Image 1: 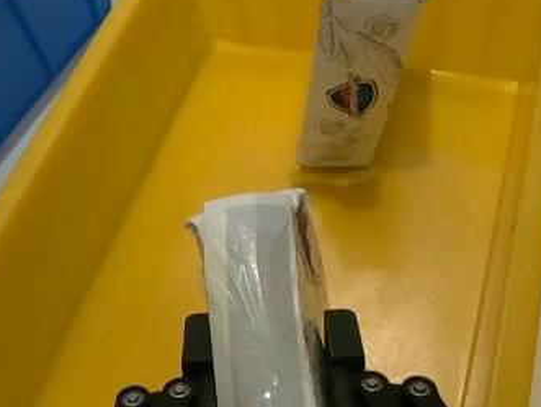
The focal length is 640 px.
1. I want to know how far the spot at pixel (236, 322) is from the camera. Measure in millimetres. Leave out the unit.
149
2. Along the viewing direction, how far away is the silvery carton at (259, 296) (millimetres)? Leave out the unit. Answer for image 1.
151
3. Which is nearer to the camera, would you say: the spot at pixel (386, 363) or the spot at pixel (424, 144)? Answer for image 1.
spot at pixel (386, 363)
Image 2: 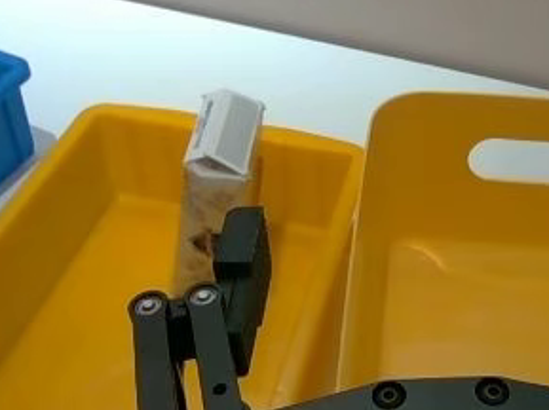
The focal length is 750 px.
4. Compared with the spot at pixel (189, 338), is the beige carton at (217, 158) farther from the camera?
Yes
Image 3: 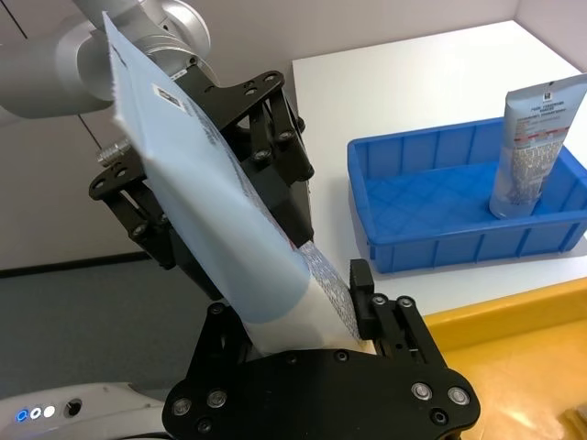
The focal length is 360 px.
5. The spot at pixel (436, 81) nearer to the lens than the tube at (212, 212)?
No
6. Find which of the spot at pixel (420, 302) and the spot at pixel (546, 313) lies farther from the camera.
spot at pixel (420, 302)
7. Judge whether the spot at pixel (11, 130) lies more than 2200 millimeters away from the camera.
No
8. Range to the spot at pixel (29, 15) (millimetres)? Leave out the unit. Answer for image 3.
729
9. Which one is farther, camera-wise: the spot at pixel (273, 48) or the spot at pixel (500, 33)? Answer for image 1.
spot at pixel (273, 48)
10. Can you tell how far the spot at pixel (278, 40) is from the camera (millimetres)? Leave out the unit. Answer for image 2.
603
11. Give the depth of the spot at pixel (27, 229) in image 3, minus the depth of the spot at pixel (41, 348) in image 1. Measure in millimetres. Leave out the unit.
1009
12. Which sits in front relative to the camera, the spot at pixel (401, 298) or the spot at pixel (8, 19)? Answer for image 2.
spot at pixel (401, 298)
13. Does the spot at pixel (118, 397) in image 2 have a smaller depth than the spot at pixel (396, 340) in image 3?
No
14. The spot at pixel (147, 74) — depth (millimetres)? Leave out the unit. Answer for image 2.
583
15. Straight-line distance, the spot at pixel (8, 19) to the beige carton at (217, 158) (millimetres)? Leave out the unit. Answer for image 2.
373
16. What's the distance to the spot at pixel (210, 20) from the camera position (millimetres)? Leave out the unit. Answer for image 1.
295
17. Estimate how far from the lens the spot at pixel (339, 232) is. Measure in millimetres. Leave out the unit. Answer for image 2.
389
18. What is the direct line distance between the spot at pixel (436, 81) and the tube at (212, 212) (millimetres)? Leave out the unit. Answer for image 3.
707
